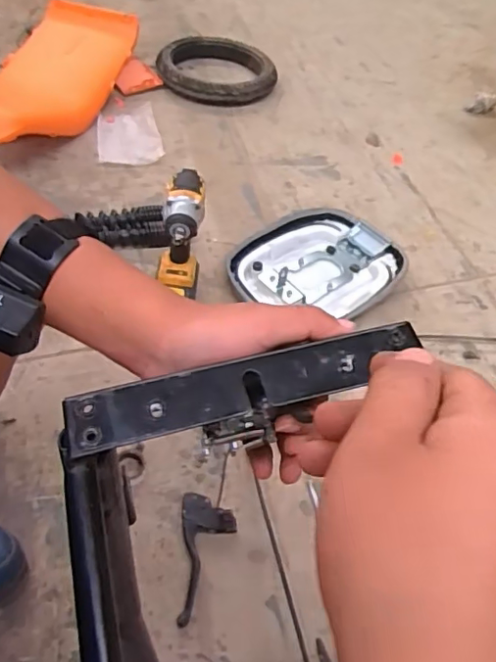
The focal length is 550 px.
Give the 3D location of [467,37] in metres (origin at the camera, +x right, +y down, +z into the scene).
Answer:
(0.881, -1.183, 2.159)

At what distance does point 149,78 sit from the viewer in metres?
1.516

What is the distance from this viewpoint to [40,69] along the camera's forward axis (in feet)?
4.720

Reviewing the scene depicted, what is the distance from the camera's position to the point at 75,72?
1439 millimetres

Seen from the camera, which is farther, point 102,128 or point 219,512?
point 102,128

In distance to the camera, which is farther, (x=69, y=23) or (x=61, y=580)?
(x=69, y=23)

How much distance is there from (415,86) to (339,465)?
188.9 centimetres

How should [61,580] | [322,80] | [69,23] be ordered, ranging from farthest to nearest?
[322,80] > [69,23] > [61,580]

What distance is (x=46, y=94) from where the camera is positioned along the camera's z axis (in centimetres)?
143.0

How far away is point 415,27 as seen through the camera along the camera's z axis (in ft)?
7.023

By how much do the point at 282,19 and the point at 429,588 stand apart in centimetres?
217.2

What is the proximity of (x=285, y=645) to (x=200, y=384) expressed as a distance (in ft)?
1.754

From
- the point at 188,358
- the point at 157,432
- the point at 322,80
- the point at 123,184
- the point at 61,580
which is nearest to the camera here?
the point at 157,432

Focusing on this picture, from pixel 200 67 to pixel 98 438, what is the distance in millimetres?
1626

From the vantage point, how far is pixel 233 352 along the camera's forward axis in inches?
12.91

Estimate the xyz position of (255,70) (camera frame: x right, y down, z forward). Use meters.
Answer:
(0.023, -0.810, 1.636)

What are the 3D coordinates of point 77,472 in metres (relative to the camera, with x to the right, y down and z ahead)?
(-0.091, 0.075, 0.298)

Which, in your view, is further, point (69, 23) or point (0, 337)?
point (69, 23)

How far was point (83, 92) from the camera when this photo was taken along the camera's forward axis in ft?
4.731

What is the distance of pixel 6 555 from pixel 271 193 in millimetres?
948

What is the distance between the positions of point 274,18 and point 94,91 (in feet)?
2.963

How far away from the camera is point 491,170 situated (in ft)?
5.014

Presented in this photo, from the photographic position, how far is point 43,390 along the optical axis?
34.44 inches
